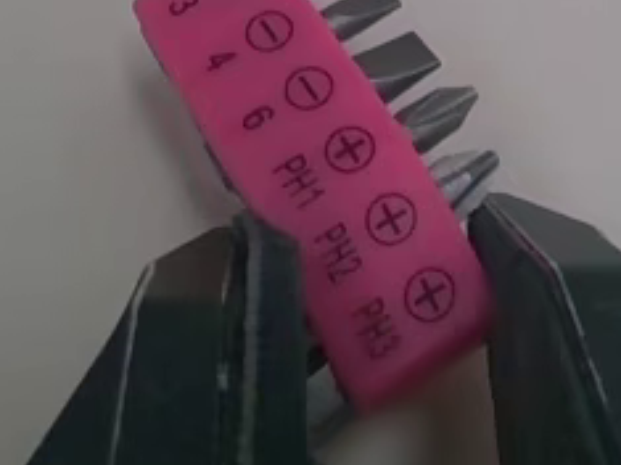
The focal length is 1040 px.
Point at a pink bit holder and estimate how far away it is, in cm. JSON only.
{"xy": [323, 170], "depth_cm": 9.6}
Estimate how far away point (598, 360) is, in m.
0.07
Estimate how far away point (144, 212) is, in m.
0.11
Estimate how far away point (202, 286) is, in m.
0.08
